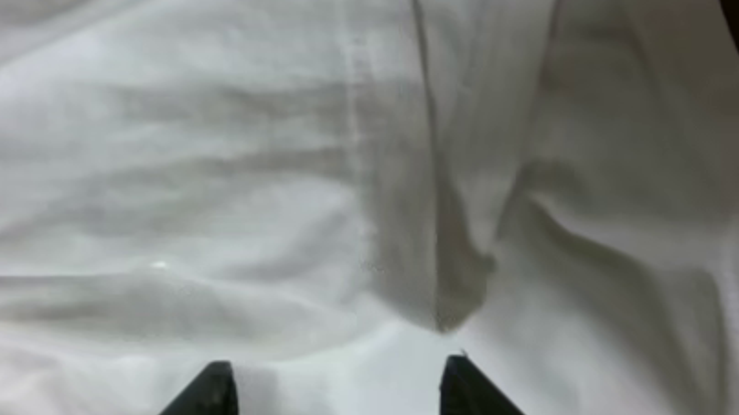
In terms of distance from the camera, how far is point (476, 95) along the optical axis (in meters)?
0.163

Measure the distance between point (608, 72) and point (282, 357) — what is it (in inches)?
4.87

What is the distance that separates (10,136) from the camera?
0.599 ft

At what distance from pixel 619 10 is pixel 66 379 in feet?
0.665

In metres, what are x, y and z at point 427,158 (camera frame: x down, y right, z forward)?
(-0.014, 0.016, 0.168)

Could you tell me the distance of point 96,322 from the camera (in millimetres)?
190

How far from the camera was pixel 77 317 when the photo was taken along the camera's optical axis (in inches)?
7.49

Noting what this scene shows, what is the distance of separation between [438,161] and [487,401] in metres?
0.097

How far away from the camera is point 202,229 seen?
0.179 m

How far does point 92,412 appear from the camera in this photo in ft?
0.642

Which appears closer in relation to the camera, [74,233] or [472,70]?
[472,70]

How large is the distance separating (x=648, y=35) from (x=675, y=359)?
3.47 inches

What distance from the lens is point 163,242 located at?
18.2 centimetres

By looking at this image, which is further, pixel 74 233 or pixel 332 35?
pixel 74 233

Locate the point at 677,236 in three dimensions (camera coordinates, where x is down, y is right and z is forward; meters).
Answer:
(0.008, 0.082, 0.163)

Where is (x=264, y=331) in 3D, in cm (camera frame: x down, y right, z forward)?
(3.8, -3.3, 18.2)

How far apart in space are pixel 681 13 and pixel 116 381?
0.199 m

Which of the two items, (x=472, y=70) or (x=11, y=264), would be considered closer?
(x=472, y=70)

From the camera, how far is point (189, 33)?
0.557 ft

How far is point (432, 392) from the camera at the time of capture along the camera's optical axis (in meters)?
0.179

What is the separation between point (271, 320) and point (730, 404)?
0.429 ft
